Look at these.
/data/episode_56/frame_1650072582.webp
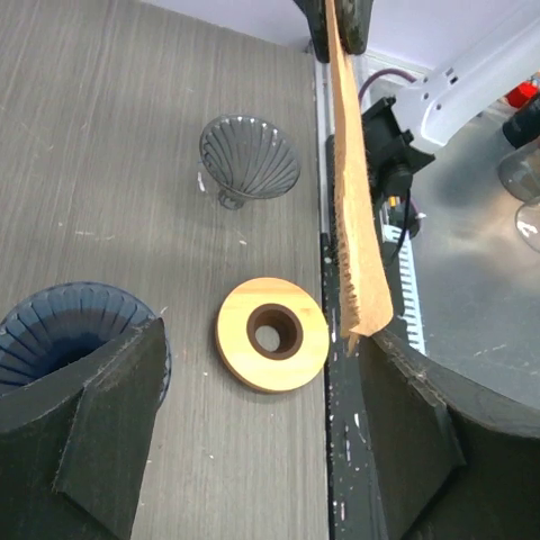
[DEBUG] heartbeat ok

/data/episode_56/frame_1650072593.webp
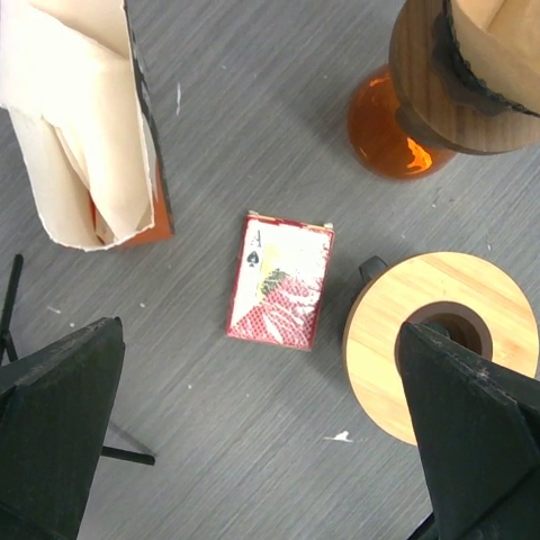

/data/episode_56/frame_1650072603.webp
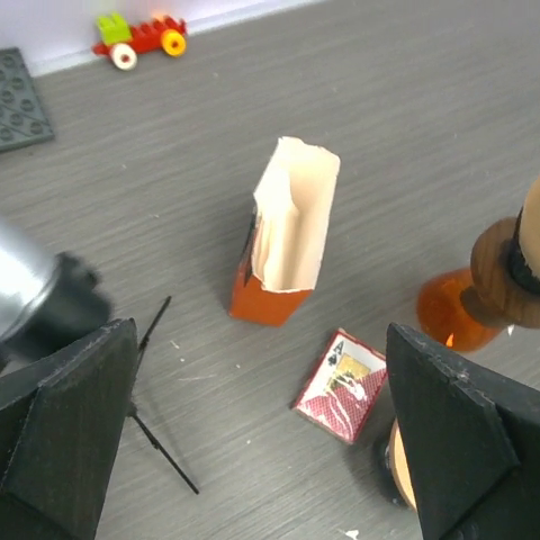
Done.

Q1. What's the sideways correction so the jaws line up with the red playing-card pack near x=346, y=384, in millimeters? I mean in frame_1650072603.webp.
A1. right 79

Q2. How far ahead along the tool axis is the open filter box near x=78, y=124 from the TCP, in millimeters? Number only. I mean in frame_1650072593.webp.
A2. 138

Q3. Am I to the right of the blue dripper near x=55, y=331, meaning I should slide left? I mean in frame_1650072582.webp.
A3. yes

